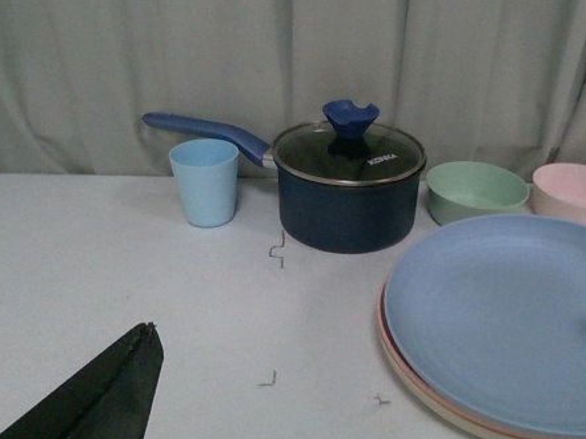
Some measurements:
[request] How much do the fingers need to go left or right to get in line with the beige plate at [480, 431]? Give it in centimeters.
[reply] 10.2cm right
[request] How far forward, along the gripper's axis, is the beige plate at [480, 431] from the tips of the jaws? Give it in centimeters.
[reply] 16.1cm
